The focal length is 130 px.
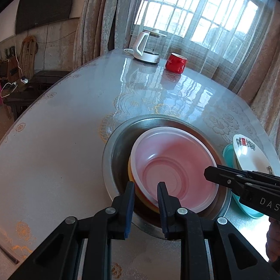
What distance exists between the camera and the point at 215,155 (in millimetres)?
183

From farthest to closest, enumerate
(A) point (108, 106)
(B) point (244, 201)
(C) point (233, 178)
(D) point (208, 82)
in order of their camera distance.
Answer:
(D) point (208, 82) > (A) point (108, 106) > (C) point (233, 178) > (B) point (244, 201)

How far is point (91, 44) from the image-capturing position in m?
0.858

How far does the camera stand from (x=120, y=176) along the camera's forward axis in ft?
0.447

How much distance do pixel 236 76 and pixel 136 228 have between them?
50.95 inches

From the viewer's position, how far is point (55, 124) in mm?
214

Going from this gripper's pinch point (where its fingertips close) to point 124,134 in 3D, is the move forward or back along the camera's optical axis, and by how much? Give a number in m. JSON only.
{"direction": "forward", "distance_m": 0.038}

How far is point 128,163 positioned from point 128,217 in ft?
0.218

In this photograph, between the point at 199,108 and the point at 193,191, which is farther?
the point at 199,108

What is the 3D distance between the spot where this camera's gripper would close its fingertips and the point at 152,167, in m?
0.059

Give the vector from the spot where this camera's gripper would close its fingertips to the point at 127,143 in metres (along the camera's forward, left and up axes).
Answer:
(0.037, 0.021, 0.040)

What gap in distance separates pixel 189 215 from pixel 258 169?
33.2 cm

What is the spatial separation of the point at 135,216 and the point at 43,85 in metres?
1.395

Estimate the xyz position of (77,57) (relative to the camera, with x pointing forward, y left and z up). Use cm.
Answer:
(96.1, 59.1, 77.8)

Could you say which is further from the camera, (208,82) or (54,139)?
(208,82)

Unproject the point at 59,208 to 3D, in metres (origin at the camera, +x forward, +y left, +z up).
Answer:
(0.130, 0.104, -0.084)

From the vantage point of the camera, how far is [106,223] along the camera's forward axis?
0.063 metres

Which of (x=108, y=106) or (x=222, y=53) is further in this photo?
(x=222, y=53)

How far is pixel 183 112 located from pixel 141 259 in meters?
0.330

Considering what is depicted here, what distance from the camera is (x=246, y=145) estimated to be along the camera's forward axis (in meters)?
0.256

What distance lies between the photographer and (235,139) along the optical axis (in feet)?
0.765

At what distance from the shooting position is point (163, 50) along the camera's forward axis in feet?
2.798

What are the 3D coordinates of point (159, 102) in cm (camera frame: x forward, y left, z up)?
(33.4, -4.9, 9.9)

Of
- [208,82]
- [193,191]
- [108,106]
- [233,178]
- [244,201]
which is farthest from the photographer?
[208,82]

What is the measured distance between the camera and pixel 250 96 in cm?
78.7

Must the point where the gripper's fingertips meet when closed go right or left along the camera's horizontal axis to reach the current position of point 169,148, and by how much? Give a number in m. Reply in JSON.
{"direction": "right", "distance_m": 0.037}

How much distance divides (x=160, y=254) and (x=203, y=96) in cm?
51.8
